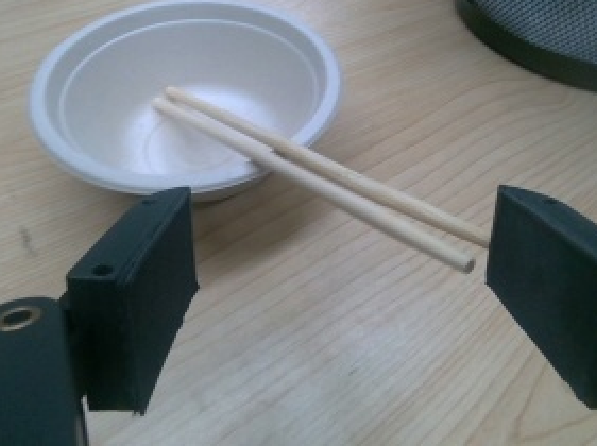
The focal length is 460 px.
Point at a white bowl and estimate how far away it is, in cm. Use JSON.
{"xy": [228, 49], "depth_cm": 23.5}
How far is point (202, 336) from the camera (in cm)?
17.2
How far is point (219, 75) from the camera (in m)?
0.239
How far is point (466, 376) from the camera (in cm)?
16.6
